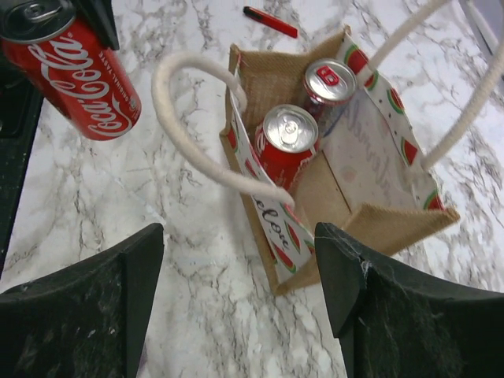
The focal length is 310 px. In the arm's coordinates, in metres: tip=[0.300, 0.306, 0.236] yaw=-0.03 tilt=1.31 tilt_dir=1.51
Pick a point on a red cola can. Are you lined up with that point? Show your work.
Red cola can: pixel (55, 47)
Spot straight below the gripper: (226, 287)
Error right in the picture ≈ -0.118 m
Error up in the picture ≈ 0.120 m
Picture right, in the arm's axes = (cos(yaw), sin(yaw)) = (cos(-0.03), sin(-0.03)) = (1.000, -0.030)
Picture up, in the arm's axes = (-sin(yaw), cos(yaw)) = (0.030, 1.000)
Move = error right × picture right + error up × picture up = -0.118 × (1.000, -0.030) + 0.120 × (0.030, 1.000) = (-0.114, 0.124) m
New position = tip + move = (0.300, 0.306) + (-0.114, 0.124) = (0.186, 0.430) m
Length of the move = √((-0.114)² + 0.124²) = 0.168 m
Lined up (within 0.02 m)? 0.168 ≥ 0.02, so no
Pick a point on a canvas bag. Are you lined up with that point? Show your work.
Canvas bag: pixel (263, 80)
Spot straight below the gripper: (226, 287)
Error right in the picture ≈ 0.030 m
Error up in the picture ≈ 0.191 m
Picture right, in the arm's axes = (cos(yaw), sin(yaw)) = (cos(-0.03), sin(-0.03)) = (1.000, -0.030)
Picture up, in the arm's axes = (-sin(yaw), cos(yaw)) = (0.030, 1.000)
Move = error right × picture right + error up × picture up = 0.030 × (1.000, -0.030) + 0.191 × (0.030, 1.000) = (0.036, 0.190) m
New position = tip + move = (0.300, 0.306) + (0.036, 0.190) = (0.336, 0.496) m
Length of the move = √(0.036² + 0.190²) = 0.193 m
Lined up (within 0.02 m)? 0.193 ≥ 0.02, so no
